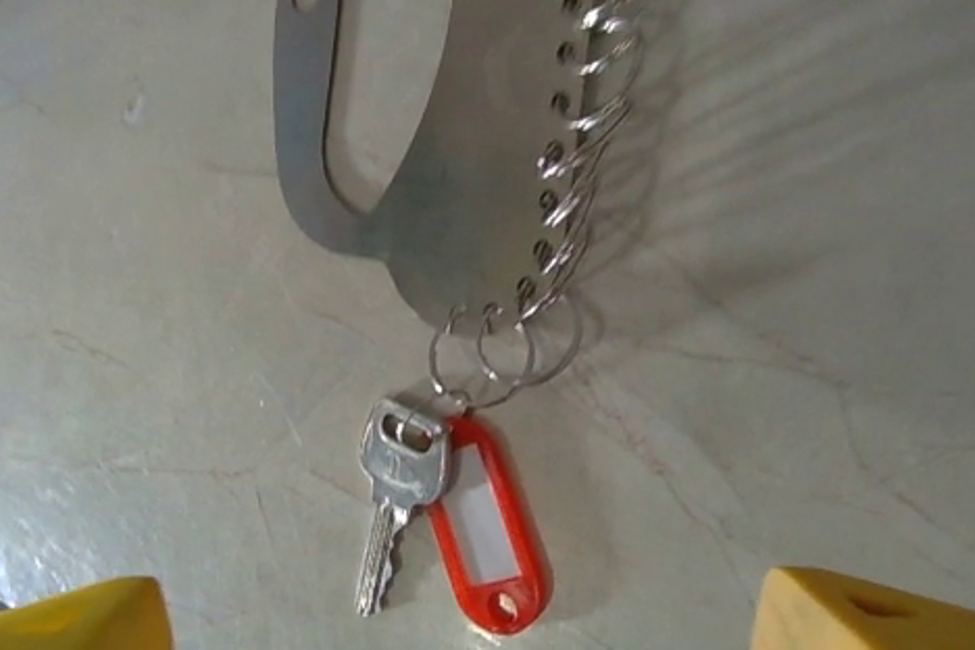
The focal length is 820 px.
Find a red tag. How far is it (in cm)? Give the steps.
Location: (482, 528)
Edges: (450, 434), (516, 632)
Span in the image = √((516 − 450)² + (632 − 434)²) = 209 px
True span ≈ 4.5 cm
Depth = focal length × true span ÷ span in the image = 820 × 4.5 ÷ 209 = 17.7 cm
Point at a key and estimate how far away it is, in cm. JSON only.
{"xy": [403, 453], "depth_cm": 19.0}
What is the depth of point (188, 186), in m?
0.220
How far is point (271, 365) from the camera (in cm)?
20.8
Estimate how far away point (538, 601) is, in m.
0.174
